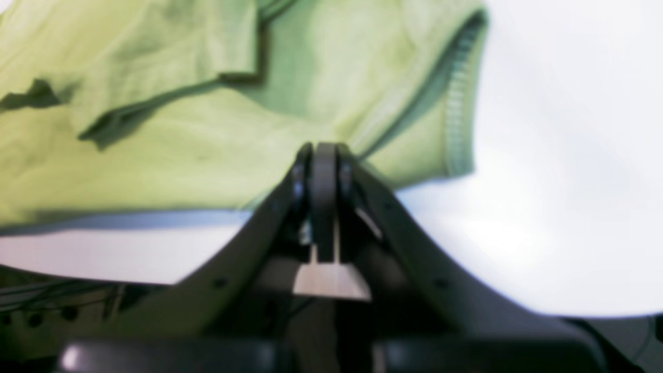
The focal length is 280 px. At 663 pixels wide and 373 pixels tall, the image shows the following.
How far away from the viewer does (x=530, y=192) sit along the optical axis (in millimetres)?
106

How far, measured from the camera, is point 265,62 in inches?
5.54

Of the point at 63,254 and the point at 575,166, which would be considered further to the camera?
the point at 63,254

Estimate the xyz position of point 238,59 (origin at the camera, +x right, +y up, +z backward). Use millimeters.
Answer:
(-46, 62, -137)

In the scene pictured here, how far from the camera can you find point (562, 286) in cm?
10.2

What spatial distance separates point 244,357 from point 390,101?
10.4 centimetres

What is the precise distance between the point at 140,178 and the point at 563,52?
200mm

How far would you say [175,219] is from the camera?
15.2 centimetres

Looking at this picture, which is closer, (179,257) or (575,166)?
(575,166)

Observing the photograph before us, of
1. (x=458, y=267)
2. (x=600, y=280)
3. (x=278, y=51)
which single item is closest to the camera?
(x=458, y=267)

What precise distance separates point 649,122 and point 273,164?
0.470 ft

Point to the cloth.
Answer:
(156,129)

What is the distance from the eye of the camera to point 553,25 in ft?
0.35

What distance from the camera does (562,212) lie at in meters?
0.10

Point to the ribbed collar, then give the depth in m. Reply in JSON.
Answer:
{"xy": [458, 98], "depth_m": 0.109}

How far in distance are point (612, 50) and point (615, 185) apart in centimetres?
4.9

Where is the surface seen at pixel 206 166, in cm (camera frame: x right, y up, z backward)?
(-6.4, 1.1, -14.5)

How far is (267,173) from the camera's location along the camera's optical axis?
0.14 m

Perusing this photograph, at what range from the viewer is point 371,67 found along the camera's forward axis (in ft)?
0.41
